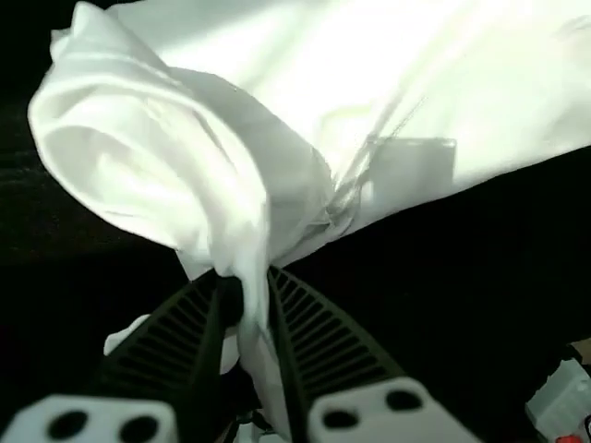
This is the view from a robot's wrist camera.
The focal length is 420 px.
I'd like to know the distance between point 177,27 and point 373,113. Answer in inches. 3.3
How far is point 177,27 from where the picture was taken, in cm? 16.3
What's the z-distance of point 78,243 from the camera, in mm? 220
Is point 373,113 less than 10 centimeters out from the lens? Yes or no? no
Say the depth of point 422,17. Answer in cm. 16.3
